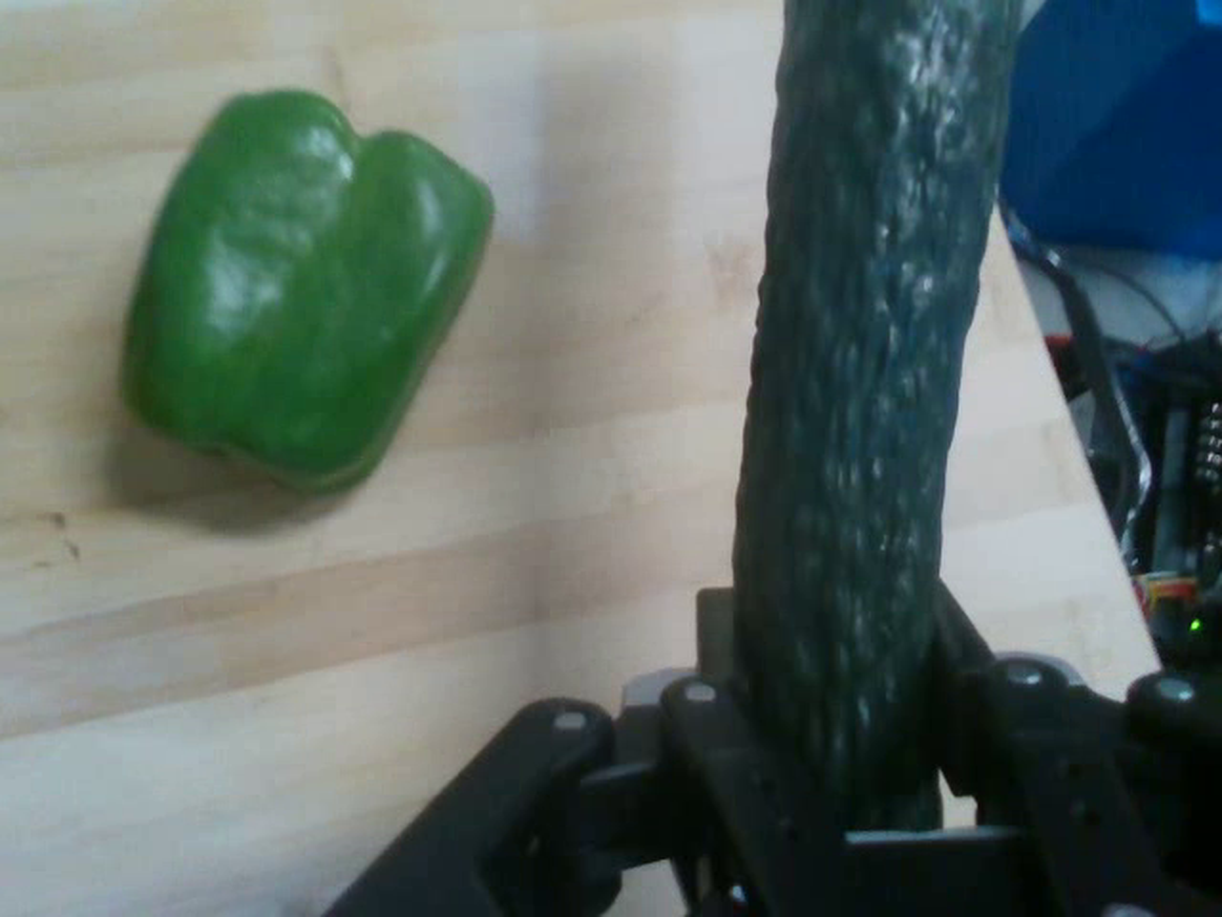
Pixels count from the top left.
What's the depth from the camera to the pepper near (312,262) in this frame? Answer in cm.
Somewhere near 25.0 cm.
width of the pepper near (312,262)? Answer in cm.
Around 6.3 cm, I'd say.
